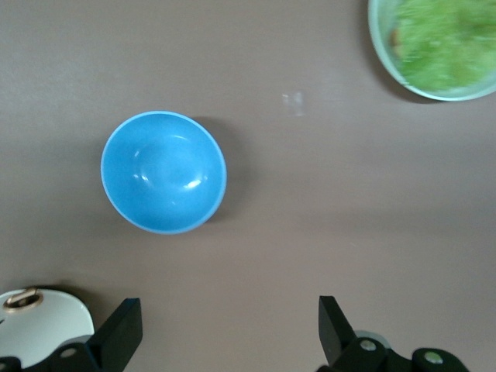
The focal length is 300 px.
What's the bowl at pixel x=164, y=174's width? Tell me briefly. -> 13.6 cm or so.
